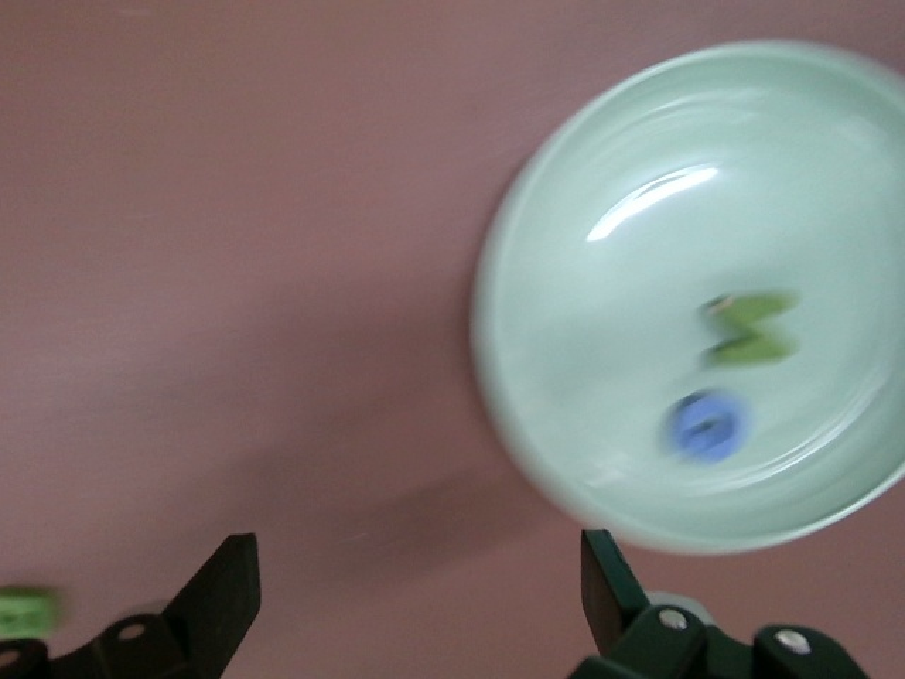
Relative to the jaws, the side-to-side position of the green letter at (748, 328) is 13.6 centimeters to the right.
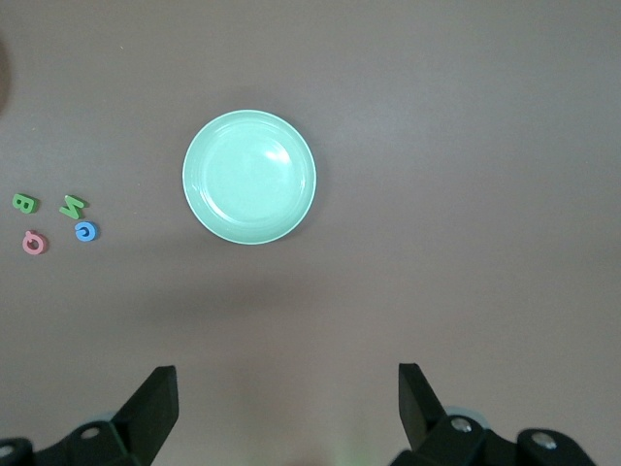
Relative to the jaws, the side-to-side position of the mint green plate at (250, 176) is 8.0 centimeters to the left.
